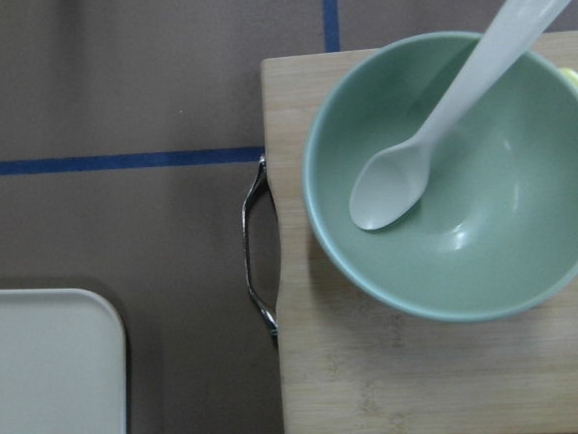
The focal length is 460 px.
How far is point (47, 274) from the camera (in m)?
0.31
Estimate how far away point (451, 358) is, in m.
0.27
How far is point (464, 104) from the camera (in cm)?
22.1
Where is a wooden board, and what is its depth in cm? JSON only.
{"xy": [366, 366], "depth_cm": 27.6}
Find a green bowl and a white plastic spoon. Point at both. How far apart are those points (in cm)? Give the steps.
Green bowl: pixel (483, 249), depth ~ 24.4 cm
White plastic spoon: pixel (391, 182), depth ~ 25.1 cm
Gap in the image plane ~ 5.9 cm
Depth gap = 25.1 - 24.4 = 0.7 cm
Distance = sqrt(gap in the image plane**2 + depth gap**2) = sqrt(5.9**2 + 0.7**2) = 5.9 cm
